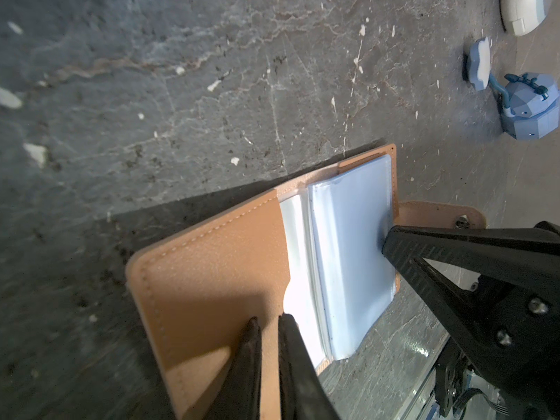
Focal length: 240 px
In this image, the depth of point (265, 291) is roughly 9.8cm.
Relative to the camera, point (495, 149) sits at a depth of 37.9cm.
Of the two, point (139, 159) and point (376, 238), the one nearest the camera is point (139, 159).
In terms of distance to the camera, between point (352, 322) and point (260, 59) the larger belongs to point (352, 322).
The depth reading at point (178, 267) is 7.1cm.
